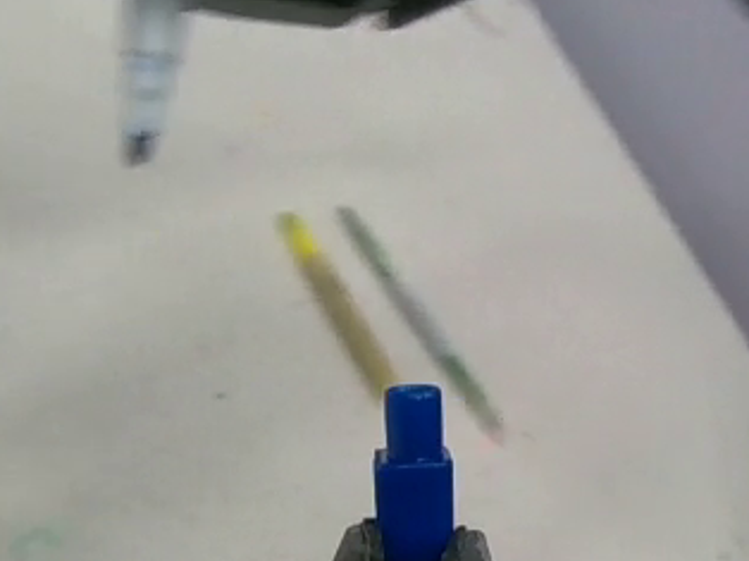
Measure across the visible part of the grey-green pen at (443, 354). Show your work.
True size: about 14.4 cm
Edge pixels: (340, 208), (501, 436)
Size in pixels = sqrt((501 - 340)^2 + (436 - 208)^2) = 279 px
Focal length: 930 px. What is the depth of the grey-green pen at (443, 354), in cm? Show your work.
Distance = focal length * true size / size in pixels = 930 * 14.4 / 279 = 48.0 cm
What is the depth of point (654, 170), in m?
0.781
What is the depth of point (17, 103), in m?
0.373
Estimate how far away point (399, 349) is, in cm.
46.2
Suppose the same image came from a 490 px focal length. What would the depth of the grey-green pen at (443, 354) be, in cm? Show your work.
Distance = focal length * true size / size in pixels = 490 * 14.4 / 279 = 25.3 cm
